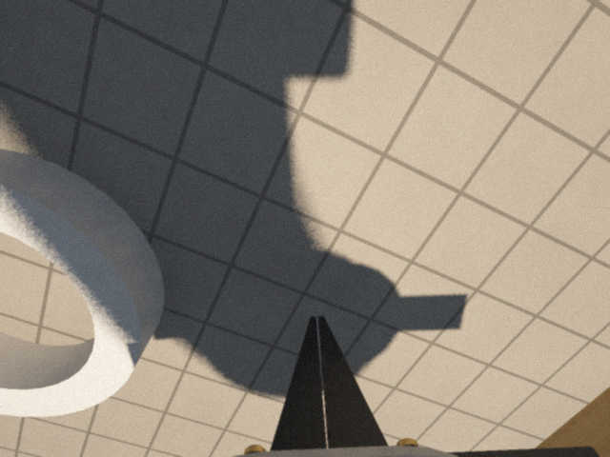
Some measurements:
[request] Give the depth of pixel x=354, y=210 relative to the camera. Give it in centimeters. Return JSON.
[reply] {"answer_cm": 13.1}
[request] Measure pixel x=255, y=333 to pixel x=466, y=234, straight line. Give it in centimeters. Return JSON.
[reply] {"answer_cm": 10.1}
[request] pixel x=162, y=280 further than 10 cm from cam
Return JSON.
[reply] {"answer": true}
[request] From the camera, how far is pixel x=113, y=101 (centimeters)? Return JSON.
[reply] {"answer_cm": 11.3}
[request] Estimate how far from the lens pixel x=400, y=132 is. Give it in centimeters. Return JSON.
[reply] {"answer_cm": 11.9}
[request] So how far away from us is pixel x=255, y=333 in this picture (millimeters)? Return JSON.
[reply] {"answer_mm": 157}
